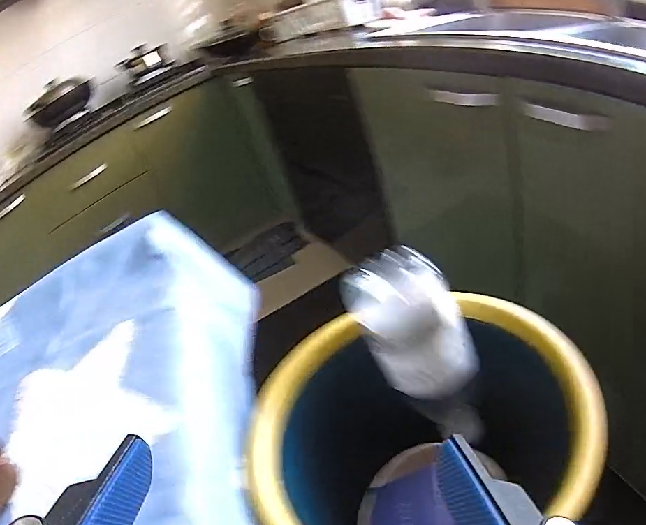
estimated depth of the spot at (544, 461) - 9.9 inches
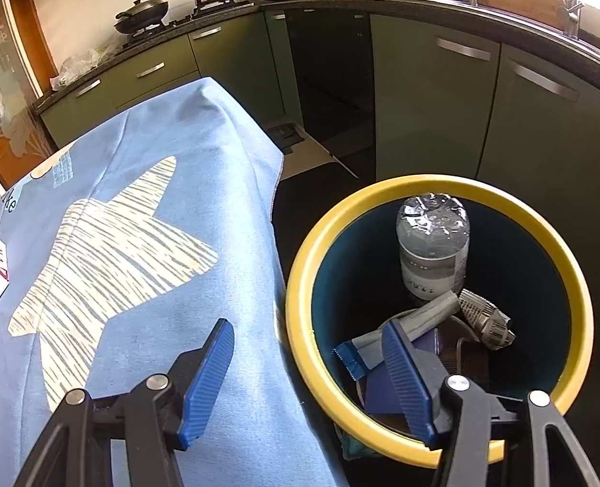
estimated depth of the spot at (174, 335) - 5.2 inches
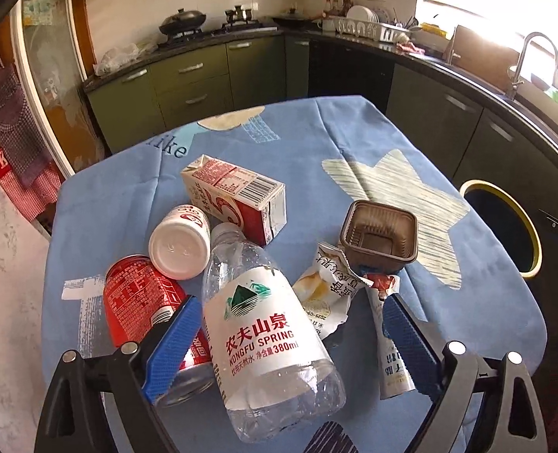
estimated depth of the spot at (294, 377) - 3.4 inches
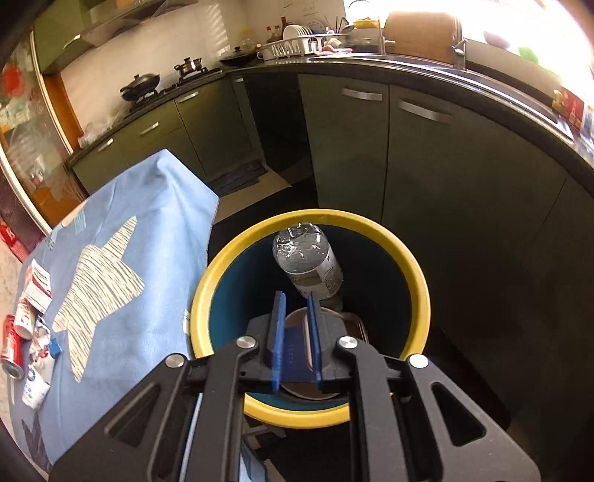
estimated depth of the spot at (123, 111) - 47.2 inches
